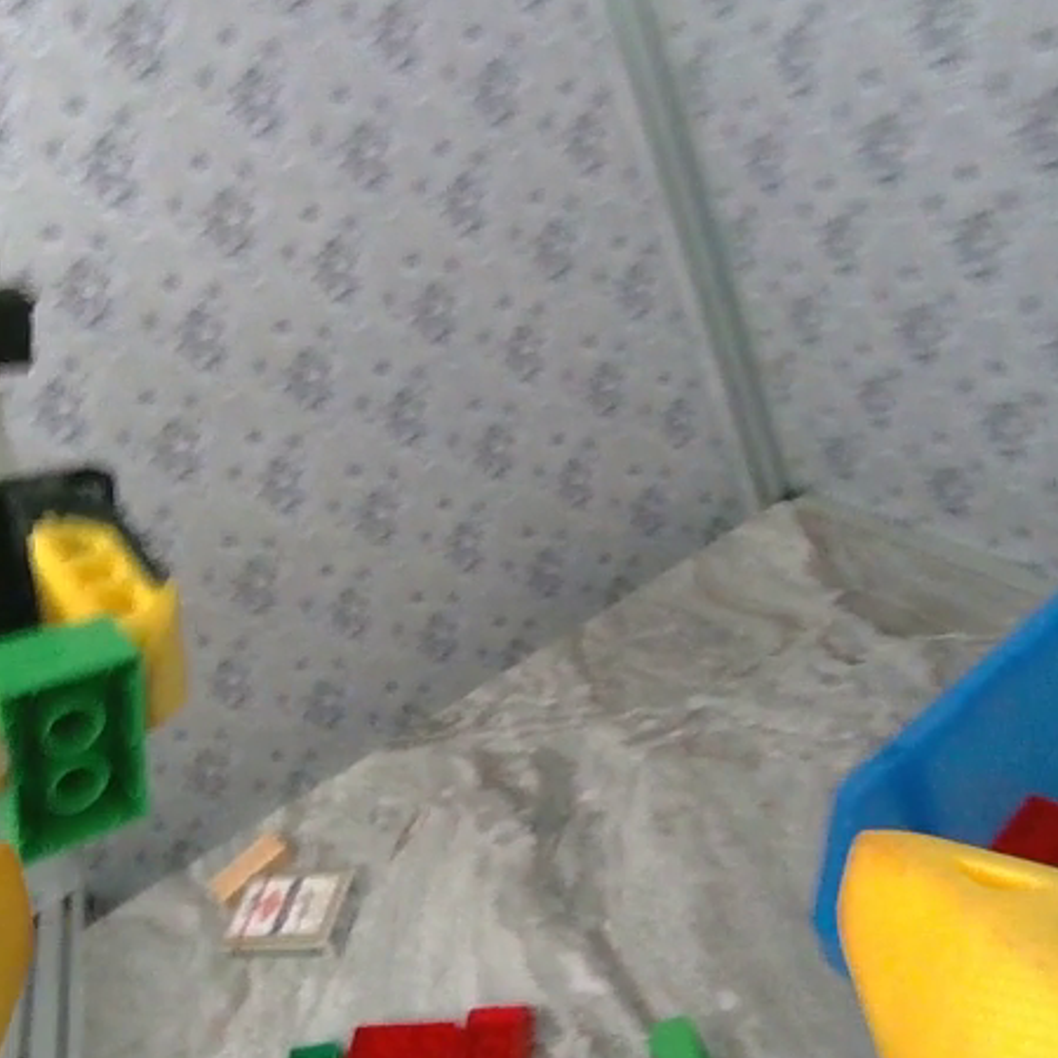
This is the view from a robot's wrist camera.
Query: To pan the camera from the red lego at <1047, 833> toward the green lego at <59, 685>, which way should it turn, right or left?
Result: Left
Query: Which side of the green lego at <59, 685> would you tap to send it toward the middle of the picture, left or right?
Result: Left
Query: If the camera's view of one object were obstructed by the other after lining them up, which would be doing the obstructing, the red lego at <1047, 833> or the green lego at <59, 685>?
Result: The green lego
